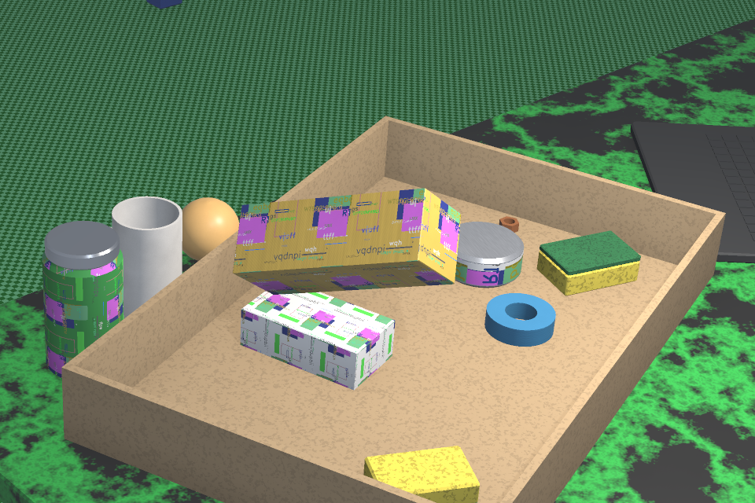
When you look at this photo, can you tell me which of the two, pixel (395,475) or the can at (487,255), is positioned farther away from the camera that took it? Comparing pixel (395,475) with the can at (487,255), the object at greater depth is the can at (487,255).
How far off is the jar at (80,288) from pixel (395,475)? The real-world distance between pixel (395,475) and the jar at (80,288) is approximately 1 foot.
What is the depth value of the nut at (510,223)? As far as I can tell, the nut at (510,223) is 6 feet from the camera.
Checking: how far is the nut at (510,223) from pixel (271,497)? In the real scene, the nut at (510,223) and pixel (271,497) are separated by 2 feet, point to point.
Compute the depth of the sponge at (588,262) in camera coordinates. The depth at the sponge at (588,262) is 6 feet.
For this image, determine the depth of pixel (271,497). Pixel (271,497) is at a depth of 4 feet.
